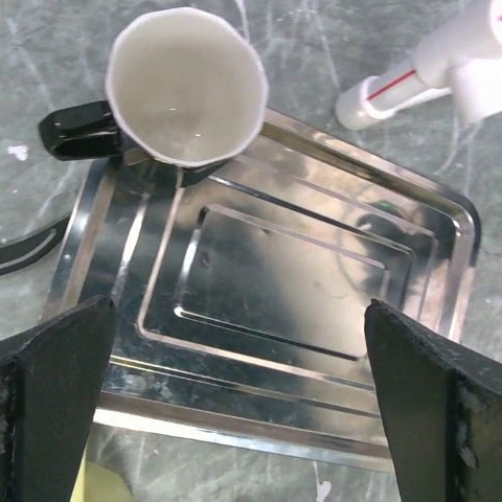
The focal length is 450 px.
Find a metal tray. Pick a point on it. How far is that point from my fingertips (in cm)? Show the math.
Where the fingertips would meet: pixel (237, 307), depth: about 14.9 cm
Metal tray: pixel (243, 261), depth: about 35.8 cm
Forward = object depth - fingertip depth = 35.8 - 14.9 = 20.9 cm
Right of the fingertips: about -0.4 cm
Down from the fingertips: about -1.1 cm
Straight-line distance = sqrt(forward^2 + right^2 + down^2) = sqrt(20.9^2 + (-0.4)^2 + (-1.1)^2) = 20.9 cm
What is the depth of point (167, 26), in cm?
23.1
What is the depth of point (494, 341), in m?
0.45
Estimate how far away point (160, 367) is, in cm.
33.5
